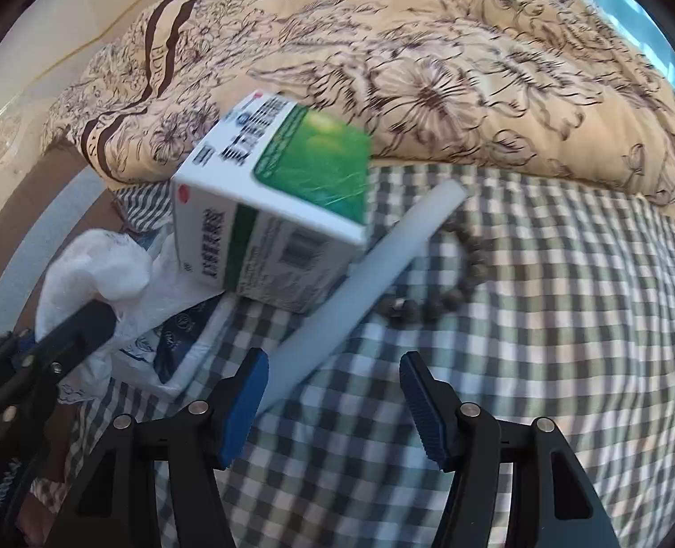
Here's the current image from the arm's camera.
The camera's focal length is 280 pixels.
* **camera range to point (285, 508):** 9.7 cm
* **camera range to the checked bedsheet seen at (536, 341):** 11.9 cm
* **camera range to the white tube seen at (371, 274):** 14.5 cm
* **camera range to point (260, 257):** 11.6 cm
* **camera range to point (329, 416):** 12.0 cm
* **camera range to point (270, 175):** 9.9 cm
